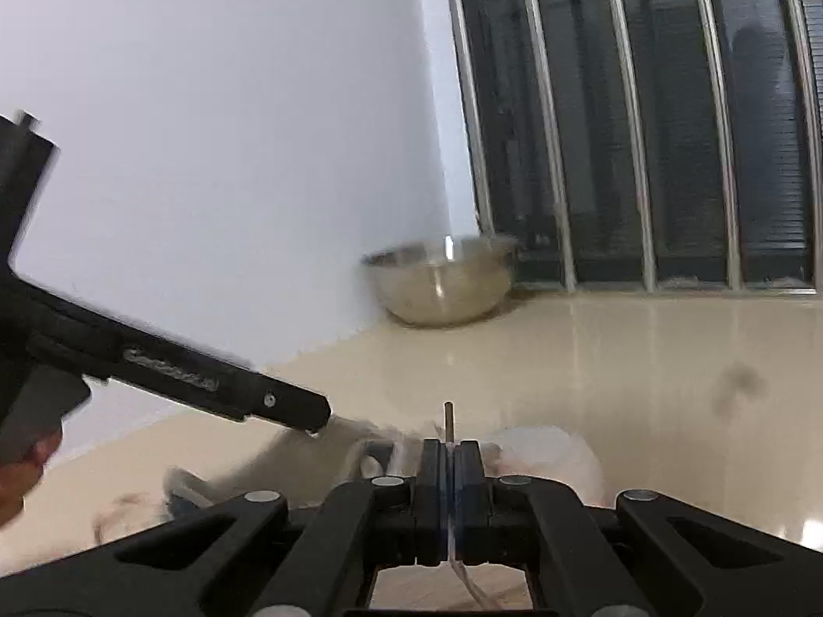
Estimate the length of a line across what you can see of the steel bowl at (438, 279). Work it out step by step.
Physical size ≈ 21.1 cm
Edges: (370, 292), (514, 272)
Apparent size = √((514 − 370)² + (292 − 272)²) = 145 px
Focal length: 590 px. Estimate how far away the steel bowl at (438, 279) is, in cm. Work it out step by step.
Depth = focal length × physical size / apparent size = 590 × 21.1 / 145 = 85.9 cm
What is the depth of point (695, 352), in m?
0.581
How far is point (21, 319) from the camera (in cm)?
15.8
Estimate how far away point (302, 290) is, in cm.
78.5
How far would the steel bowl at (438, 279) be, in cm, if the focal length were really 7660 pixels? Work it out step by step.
Depth = focal length × physical size / apparent size = 7660 × 21.1 / 145 = 1114.7 cm
